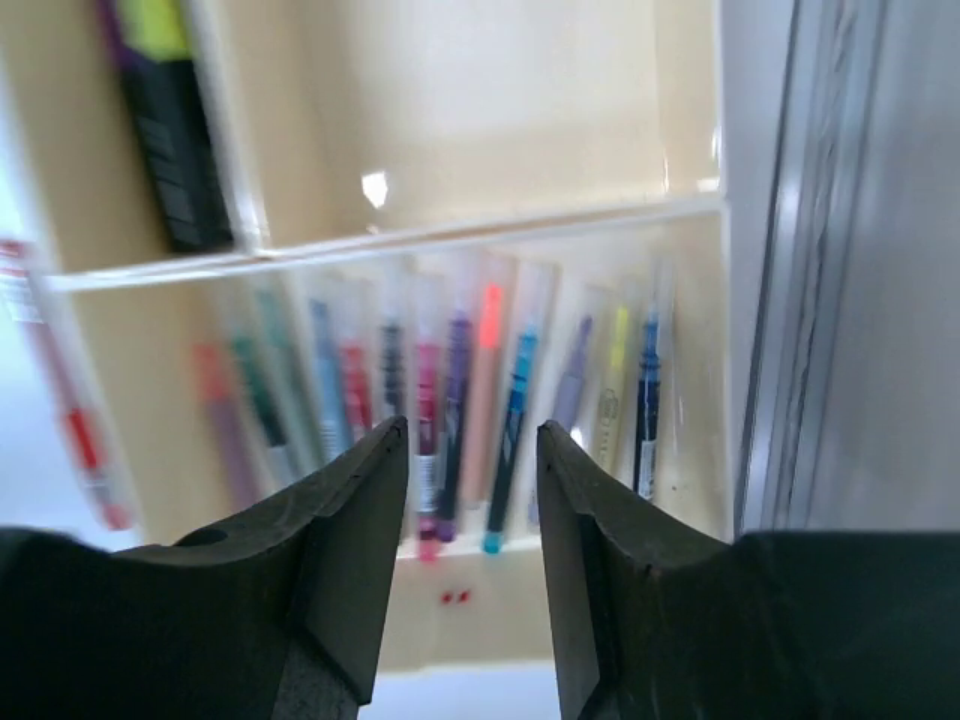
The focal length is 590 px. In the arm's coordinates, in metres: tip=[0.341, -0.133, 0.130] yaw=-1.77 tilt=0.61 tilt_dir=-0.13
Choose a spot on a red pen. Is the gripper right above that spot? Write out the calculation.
Red pen: pixel (18, 281)
Where the gripper would land: (494, 333)
Error right in the image ≈ -0.221 m
Error up in the image ≈ 0.021 m
Image right, in the arm's axes = (cos(yaw), sin(yaw)) = (cos(-1.77), sin(-1.77)) = (-0.198, -0.980)
Image up, in the arm's axes = (-sin(yaw), cos(yaw)) = (0.980, -0.198)
Move = error right × image right + error up × image up = -0.221 × (-0.198, -0.980) + 0.021 × (0.980, -0.198) = (0.064, 0.212) m
Target = tip + move = (0.341, -0.133) + (0.064, 0.212) = (0.405, 0.079) m
Length of the move = √(0.064² + 0.212²) = 0.221 m
Lined up (within 0.02 m)? 0.221 ≥ 0.02, so no
